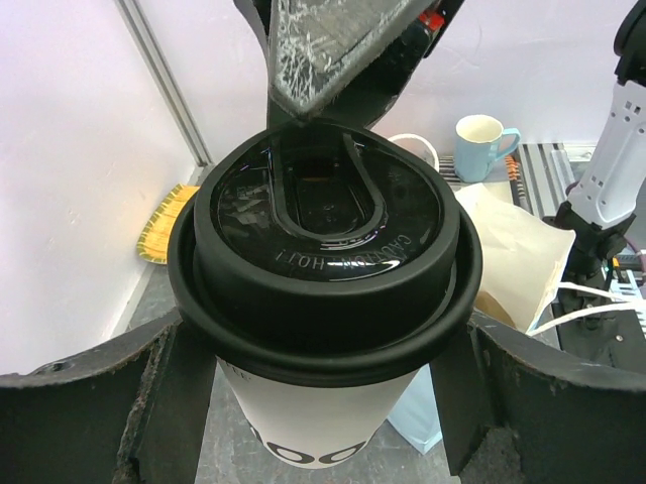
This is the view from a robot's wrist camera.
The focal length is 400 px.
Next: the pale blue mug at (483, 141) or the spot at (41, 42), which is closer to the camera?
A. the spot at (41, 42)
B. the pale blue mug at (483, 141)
A

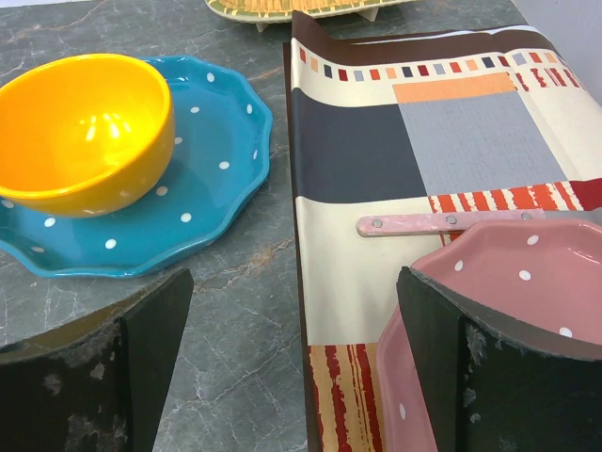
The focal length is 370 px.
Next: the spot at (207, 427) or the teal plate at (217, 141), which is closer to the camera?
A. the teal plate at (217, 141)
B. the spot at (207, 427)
B

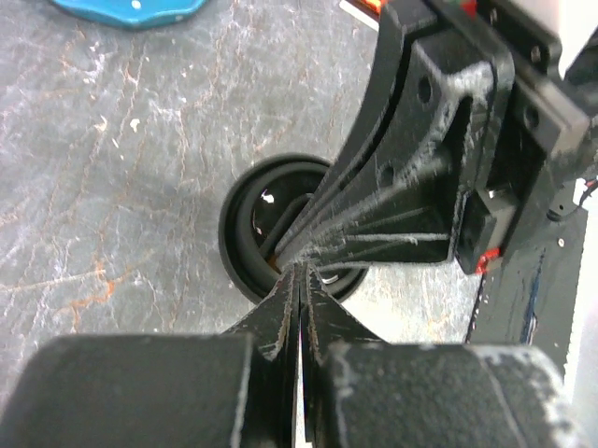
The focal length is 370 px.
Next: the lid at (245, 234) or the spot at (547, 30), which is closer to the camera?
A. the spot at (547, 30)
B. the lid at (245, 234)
A

